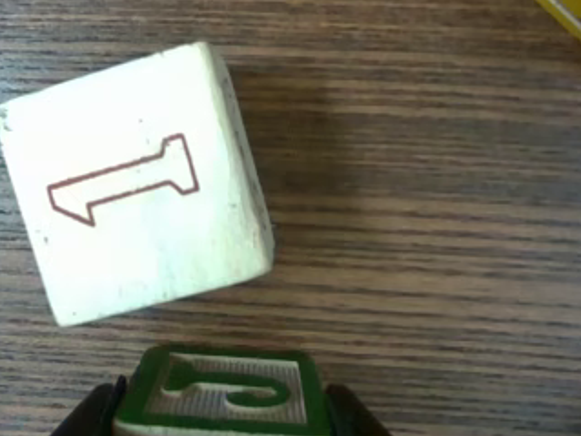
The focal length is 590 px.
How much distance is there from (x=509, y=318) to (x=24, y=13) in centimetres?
10.0

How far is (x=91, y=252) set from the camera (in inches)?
2.88

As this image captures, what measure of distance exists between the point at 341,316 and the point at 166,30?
58mm

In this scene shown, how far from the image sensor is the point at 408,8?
0.100m

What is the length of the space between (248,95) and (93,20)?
0.030 metres

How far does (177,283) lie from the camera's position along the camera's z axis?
7.4cm

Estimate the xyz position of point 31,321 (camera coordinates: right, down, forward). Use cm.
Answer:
(-4.8, 1.9, 10.5)

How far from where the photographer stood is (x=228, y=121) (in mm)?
73

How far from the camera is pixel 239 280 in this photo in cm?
7.5

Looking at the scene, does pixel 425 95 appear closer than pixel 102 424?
No

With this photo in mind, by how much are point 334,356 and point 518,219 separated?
39 millimetres

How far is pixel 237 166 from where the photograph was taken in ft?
0.240

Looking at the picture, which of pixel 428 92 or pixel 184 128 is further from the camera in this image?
pixel 428 92

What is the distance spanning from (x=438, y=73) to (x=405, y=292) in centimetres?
3.8

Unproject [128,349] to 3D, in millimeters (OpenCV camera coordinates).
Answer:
(-30, 24, 106)

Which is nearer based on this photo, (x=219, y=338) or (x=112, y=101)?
(x=112, y=101)

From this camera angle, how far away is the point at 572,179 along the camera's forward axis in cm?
10.5

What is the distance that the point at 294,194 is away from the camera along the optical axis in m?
0.104

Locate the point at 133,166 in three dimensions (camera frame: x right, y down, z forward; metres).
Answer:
(-0.020, -0.006, 0.072)

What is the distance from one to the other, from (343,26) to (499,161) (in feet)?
0.115

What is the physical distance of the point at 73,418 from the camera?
7.7 centimetres
